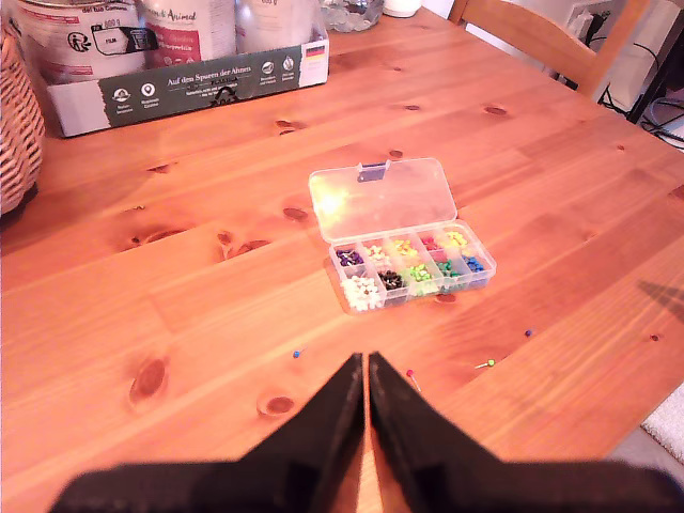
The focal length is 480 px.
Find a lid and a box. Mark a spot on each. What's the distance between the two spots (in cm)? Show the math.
Lid: at (364, 200), depth ≈ 46.3 cm
Box: at (386, 214), depth ≈ 45.2 cm
Difference across the image ≈ 2.4 cm
Depth difference = 46.3 - 45.2 = 1.1 cm
Straight-line distance = √(difference across the image² + depth difference²) = √(2.4² + 1.1²) = 2.6 cm
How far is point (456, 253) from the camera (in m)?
0.41
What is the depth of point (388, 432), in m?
0.09
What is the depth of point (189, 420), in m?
0.30
